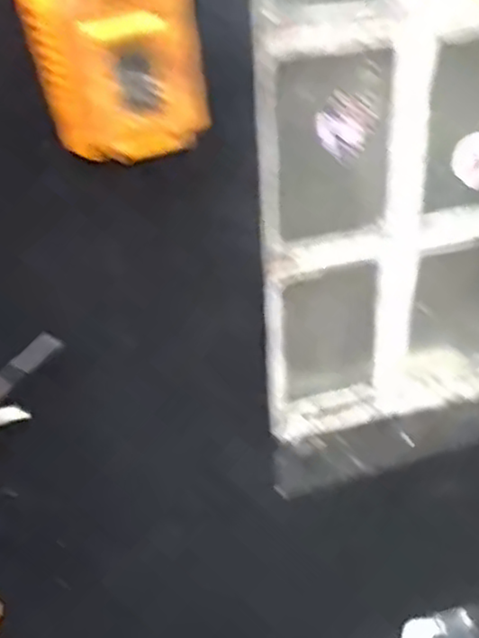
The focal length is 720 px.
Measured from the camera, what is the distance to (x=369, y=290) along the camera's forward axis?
0.834m

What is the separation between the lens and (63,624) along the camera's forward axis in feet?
2.739

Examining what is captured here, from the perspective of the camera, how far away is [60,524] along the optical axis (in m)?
0.774

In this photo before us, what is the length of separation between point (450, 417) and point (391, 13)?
1.584 ft

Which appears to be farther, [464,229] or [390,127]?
[464,229]

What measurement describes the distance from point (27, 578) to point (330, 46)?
63.1 centimetres

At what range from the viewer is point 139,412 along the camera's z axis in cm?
75.5

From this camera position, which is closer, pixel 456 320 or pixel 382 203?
pixel 382 203

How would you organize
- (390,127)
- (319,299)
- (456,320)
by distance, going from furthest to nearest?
(456,320) > (319,299) > (390,127)

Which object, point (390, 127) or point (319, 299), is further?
point (319, 299)

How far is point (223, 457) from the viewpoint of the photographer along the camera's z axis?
0.802 metres

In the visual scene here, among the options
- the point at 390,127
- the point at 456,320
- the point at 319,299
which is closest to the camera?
the point at 390,127

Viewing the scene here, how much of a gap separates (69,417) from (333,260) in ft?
1.069

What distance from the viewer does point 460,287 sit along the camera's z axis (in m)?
0.873

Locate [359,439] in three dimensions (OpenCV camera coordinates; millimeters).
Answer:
(152, 151, 885)

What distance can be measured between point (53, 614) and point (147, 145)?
0.582 metres

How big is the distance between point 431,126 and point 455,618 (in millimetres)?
757

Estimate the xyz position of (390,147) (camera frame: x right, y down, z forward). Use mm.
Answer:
(160, -179, 749)

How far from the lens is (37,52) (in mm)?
477

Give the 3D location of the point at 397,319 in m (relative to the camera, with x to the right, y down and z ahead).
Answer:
(0.195, 0.001, 0.867)

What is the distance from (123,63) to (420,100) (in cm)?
39.0

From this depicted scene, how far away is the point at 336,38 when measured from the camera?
0.667 m

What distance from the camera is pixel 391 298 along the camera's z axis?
2.782 ft
